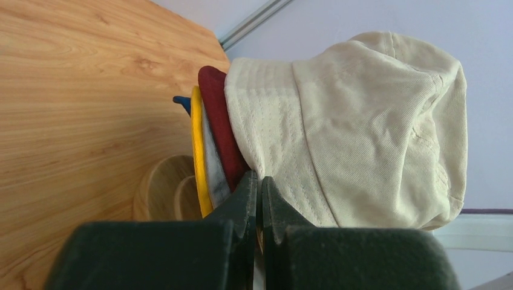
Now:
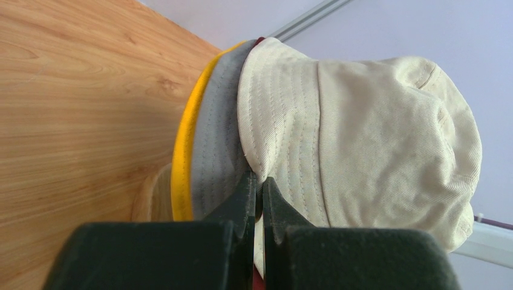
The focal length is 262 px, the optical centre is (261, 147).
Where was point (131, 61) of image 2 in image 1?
[104, 41]
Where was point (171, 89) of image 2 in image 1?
[150, 68]
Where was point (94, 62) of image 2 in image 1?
[61, 43]
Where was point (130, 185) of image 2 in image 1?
[105, 160]
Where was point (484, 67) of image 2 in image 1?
[480, 27]
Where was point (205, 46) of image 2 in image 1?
[189, 26]
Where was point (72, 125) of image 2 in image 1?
[40, 104]
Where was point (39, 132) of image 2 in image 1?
[3, 110]
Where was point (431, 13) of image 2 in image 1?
out of view
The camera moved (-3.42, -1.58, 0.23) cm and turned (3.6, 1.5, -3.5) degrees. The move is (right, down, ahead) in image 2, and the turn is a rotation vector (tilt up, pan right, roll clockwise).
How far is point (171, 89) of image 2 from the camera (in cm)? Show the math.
Match in image 1: (150, 68)
Lens distortion: small
With the camera's turn undone = (150, 68) rotated by (-3.6, -1.5, 3.5) degrees = (148, 78)
Shift in x = 148 - 171 = -23 px
Pixels from centre = 148 - 261 = -113 px
Depth = (focal length · move right - pixels from centre · move ahead) / shift = (262 · (-3.42) - (-113) · 0.23) / (-23) = (-896.04 - (-25.99)) / (-23) = -870.05 / (-23) = 37.8 cm
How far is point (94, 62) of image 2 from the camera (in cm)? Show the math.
Match in image 1: (61, 43)
Lens distortion: small
With the camera's turn undone = (61, 43) rotated by (-3.6, -1.5, 3.5) degrees = (61, 48)
Shift in x = 61 - 94 = -33 px
Pixels from centre = 61 - 261 = -200 px
Depth = (focal length · move right - pixels from centre · move ahead) / shift = (262 · (-3.42) - (-200) · 0.23) / (-33) = (-896.04 - (-46)) / (-33) = -850.04 / (-33) = 25.8 cm
